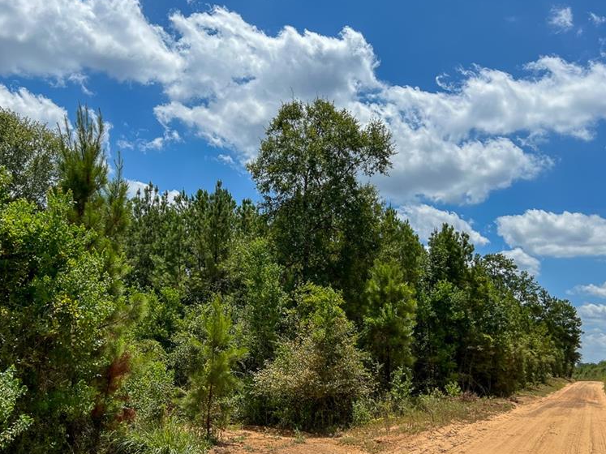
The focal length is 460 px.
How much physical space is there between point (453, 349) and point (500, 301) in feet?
25.1

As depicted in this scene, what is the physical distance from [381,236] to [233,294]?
8990mm

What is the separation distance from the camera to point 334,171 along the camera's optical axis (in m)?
24.6

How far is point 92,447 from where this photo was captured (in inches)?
355

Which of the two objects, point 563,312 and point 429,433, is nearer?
point 429,433

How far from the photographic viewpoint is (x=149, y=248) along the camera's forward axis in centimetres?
3285

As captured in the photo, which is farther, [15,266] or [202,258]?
[202,258]

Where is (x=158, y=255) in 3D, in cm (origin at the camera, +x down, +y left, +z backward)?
(200, 984, -3123)

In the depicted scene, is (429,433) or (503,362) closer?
(429,433)

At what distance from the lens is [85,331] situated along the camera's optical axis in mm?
8354

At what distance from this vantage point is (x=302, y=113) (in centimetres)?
2507

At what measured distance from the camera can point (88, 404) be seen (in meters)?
8.54

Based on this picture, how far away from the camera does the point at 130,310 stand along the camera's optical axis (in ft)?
32.3

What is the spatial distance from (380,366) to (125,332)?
10.7 meters

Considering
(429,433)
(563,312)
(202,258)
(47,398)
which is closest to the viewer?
(47,398)

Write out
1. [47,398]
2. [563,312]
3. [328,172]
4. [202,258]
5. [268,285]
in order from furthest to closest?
[563,312] > [202,258] > [328,172] > [268,285] > [47,398]

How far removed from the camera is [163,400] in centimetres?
1140

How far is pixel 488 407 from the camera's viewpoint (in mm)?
21021

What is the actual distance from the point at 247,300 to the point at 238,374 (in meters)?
3.38

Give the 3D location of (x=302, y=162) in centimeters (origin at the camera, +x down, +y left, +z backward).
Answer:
(-333, 5, -2436)

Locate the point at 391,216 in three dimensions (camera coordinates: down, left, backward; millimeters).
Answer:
(-565, -5297, -27883)

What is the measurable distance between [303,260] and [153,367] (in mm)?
14230

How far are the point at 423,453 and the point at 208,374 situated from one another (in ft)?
17.7
